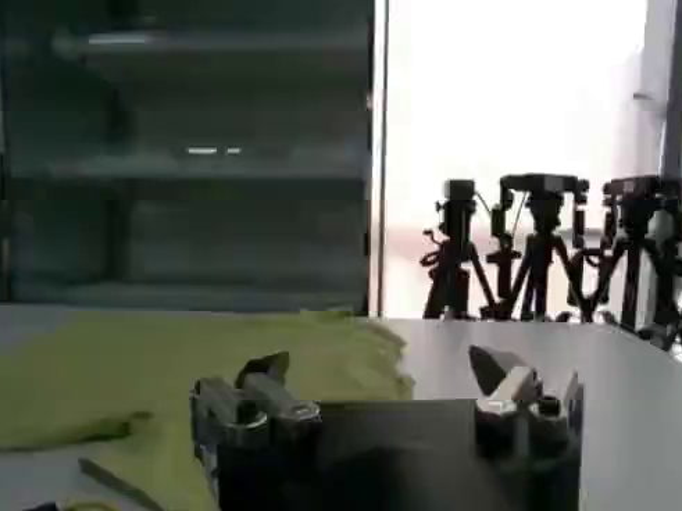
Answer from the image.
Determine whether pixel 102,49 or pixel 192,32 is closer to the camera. Pixel 102,49.
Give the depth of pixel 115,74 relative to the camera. Roughly 5.0 ft.
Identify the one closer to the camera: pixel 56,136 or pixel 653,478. Pixel 653,478.
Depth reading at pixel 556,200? Roughly 4.2 ft.
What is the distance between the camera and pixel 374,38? Roughly 4.1 ft.
